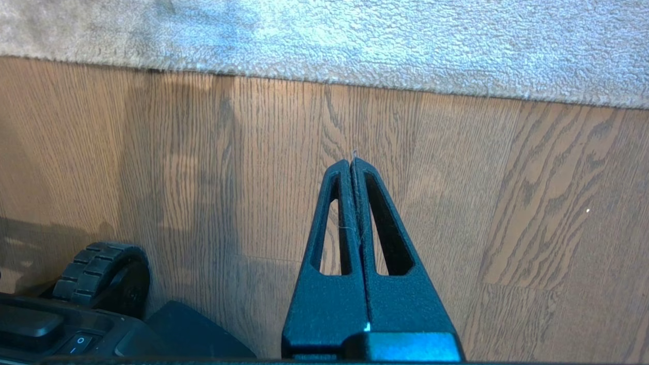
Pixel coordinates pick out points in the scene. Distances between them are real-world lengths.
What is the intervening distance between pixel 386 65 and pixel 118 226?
1.558ft

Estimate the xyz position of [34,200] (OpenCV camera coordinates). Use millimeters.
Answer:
(-465, 29, 531)

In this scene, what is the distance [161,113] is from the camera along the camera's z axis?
0.469 metres

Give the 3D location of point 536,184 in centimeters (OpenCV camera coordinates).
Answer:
(28.4, 0.2, 44.4)

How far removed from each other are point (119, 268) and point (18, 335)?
0.150 m

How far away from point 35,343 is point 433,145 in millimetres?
485

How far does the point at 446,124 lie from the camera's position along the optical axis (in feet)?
1.423

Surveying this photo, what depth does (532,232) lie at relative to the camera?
1.519ft

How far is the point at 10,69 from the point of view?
18.52 inches

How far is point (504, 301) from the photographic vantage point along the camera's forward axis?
0.497 meters

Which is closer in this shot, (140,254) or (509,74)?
(509,74)

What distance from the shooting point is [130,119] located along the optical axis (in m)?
0.476

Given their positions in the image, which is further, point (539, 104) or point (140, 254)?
point (140, 254)

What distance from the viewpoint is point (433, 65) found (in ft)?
1.340

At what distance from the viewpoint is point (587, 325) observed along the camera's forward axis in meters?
0.501

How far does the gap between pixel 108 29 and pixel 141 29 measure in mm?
40

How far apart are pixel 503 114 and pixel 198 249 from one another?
1.577 feet

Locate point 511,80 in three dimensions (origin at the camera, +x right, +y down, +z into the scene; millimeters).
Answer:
(229, -124, 405)

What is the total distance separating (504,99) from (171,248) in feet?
1.739

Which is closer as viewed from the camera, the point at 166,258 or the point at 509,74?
the point at 509,74

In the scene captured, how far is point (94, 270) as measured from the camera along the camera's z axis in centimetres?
43.2
